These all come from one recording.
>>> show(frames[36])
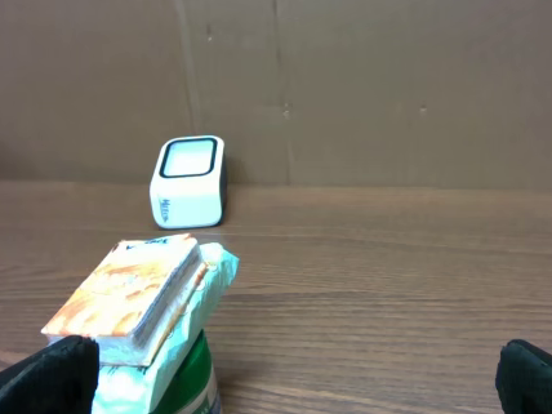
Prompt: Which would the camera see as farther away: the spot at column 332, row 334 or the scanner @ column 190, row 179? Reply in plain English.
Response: the scanner @ column 190, row 179

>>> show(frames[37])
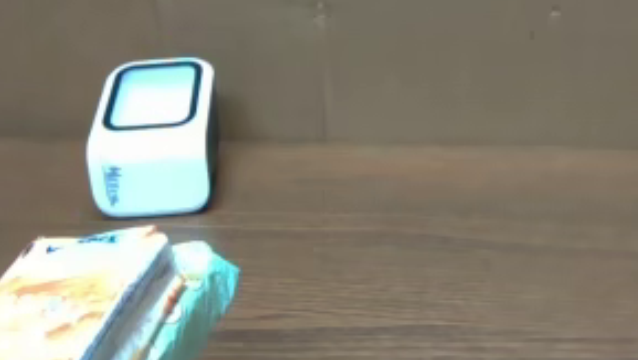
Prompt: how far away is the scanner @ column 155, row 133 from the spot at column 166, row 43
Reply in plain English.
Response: Just about 15.1 cm.

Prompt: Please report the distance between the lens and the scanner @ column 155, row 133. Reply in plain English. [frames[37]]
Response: Looks like 53.3 cm.

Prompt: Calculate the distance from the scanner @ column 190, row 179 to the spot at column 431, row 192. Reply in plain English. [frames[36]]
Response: I'd say 33.1 cm.

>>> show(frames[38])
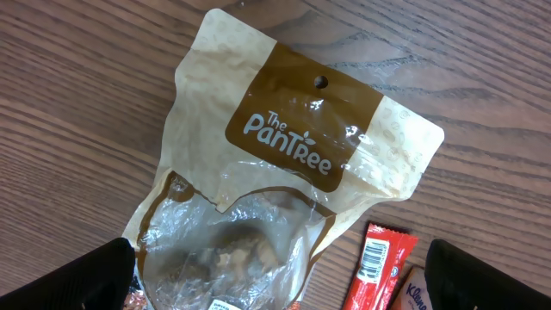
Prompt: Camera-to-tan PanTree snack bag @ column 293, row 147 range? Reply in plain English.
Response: The tan PanTree snack bag @ column 293, row 147 sits about 15.4 cm away.

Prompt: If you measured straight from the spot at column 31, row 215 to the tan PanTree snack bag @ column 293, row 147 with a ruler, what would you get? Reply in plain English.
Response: Best guess: 20.5 cm.

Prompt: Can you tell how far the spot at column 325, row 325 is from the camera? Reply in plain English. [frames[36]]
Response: 36.4 cm, roughly.

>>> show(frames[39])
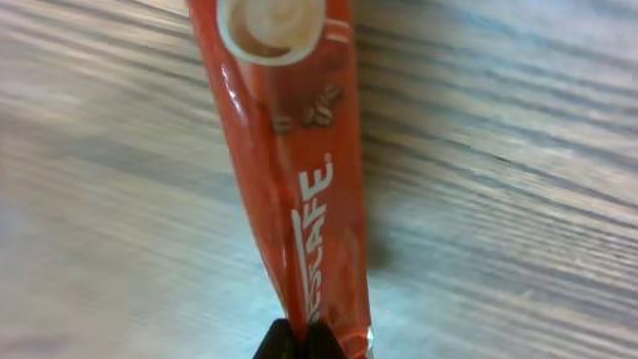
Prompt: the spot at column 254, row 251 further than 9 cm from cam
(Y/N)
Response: Y

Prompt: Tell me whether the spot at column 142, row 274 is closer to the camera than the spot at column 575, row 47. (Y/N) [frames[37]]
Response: Y

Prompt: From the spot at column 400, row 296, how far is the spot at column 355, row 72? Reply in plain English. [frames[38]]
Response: The distance is about 16.0 cm.

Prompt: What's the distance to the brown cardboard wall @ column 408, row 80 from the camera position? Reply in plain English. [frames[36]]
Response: The brown cardboard wall @ column 408, row 80 sits about 54.4 cm away.

